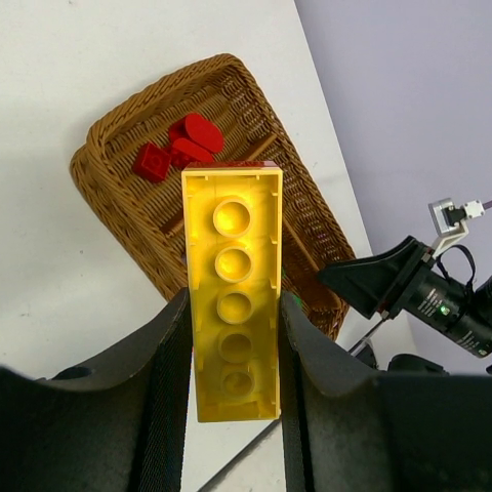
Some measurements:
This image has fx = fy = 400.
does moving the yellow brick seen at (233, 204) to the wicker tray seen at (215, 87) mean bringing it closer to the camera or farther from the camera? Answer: Farther
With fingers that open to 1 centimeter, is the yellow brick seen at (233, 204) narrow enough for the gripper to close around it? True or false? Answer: False
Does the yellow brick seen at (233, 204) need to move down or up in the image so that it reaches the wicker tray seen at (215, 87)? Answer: Up
